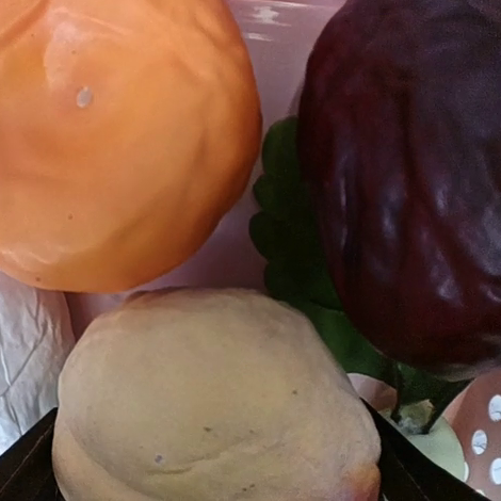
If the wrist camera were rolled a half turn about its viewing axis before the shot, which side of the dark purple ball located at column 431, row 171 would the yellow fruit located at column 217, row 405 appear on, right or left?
right

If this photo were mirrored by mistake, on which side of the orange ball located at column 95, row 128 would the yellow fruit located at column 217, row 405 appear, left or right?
left

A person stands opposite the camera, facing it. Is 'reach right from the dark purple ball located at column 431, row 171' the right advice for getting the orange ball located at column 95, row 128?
yes

